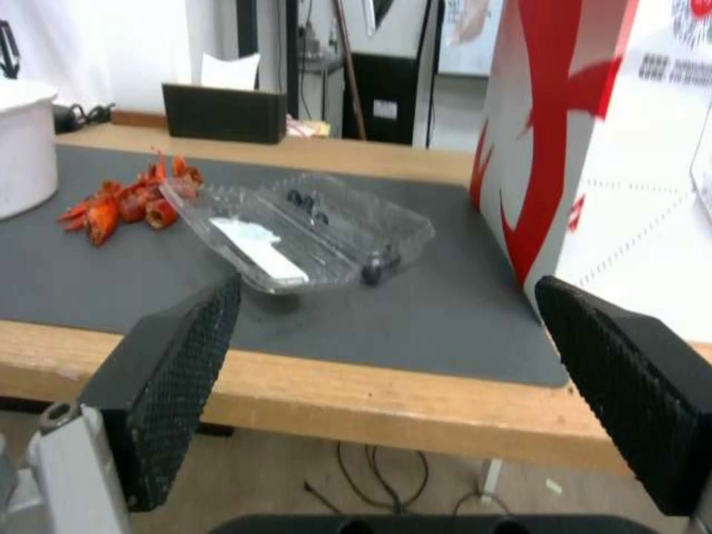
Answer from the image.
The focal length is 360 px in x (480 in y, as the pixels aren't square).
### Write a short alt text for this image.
A robot gripper's view of a wooden table with a grey mat, a clear plastic container and a red and white package.

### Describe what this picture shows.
Two black gripper fingers face a wooden table with a dark grey mat, on which there are a pile of reddish-orange pieces, an open clear plastic container with a few small dark round items, and a large red and white package, with a white tub and a black tissue box near the back.

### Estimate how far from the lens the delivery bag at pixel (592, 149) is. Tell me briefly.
Looks like 9.6 inches.

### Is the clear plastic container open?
Yes, the clear plastic container is lying open.

